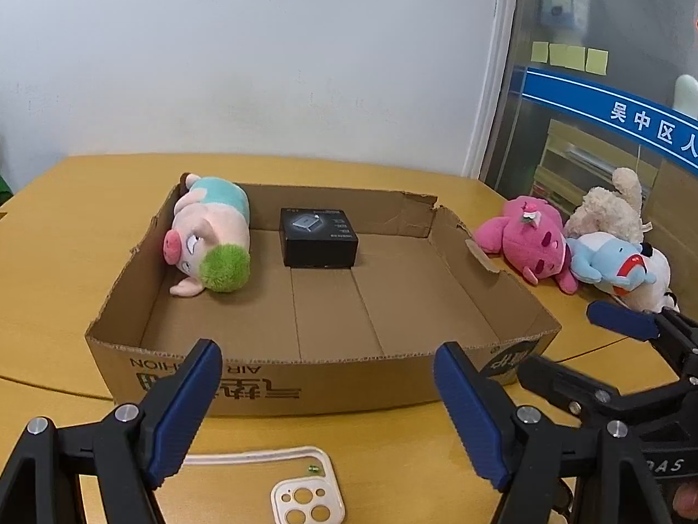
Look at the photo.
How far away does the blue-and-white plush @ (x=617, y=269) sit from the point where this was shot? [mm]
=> 429 mm
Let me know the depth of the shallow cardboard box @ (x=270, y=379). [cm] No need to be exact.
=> 23 cm
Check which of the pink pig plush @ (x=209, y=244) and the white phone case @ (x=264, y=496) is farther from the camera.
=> the pink pig plush
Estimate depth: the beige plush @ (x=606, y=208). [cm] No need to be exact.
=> 50 cm
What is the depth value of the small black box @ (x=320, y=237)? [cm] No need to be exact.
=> 45 cm
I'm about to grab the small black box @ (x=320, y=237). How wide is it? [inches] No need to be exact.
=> 4 in
